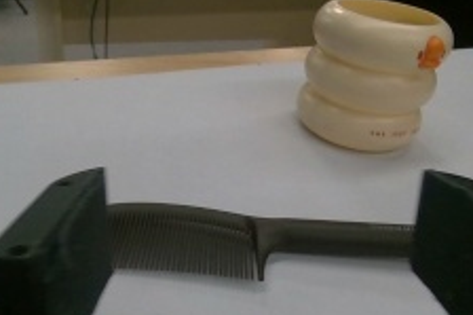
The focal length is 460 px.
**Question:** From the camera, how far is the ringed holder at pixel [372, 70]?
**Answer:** ~32.8 centimetres.

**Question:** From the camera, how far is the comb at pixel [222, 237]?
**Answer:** ~25.0 centimetres.

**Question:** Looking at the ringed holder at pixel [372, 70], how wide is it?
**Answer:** ~9.8 centimetres.

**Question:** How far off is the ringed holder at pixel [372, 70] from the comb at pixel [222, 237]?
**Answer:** ~17.5 centimetres.

